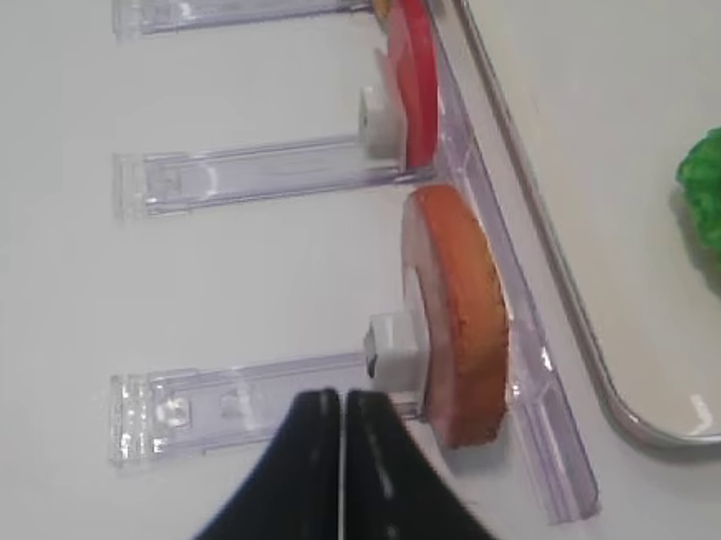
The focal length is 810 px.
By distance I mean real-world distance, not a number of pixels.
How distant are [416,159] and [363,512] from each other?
30.5 cm

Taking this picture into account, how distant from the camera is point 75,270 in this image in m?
0.378

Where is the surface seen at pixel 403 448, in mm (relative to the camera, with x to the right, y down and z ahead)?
(5, 21, 99)

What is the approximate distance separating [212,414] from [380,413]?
9.53 inches

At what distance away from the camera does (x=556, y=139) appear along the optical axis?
16.87 inches

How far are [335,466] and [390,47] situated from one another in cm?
32.0

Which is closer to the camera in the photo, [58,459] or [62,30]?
[58,459]

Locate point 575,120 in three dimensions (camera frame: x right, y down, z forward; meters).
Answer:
(0.115, -0.080, 0.437)

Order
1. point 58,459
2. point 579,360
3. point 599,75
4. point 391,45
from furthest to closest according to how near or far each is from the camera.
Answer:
point 599,75
point 391,45
point 579,360
point 58,459

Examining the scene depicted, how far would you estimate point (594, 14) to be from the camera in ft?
1.590

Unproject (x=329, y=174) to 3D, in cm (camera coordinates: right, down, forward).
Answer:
(-1.6, -4.9, 41.3)

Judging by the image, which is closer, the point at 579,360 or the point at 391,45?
the point at 579,360

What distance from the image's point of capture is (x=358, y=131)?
419mm

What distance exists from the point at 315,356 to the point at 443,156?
13.1 centimetres

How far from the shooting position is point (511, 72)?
1.502ft

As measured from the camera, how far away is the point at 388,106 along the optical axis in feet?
1.244

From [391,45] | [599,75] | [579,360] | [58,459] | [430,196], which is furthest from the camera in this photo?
[599,75]

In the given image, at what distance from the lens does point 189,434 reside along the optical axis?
13.15 inches

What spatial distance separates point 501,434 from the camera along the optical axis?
1.107ft

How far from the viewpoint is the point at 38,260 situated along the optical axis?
0.381m

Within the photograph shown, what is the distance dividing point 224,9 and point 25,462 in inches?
11.37

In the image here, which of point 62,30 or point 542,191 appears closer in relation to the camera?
point 542,191
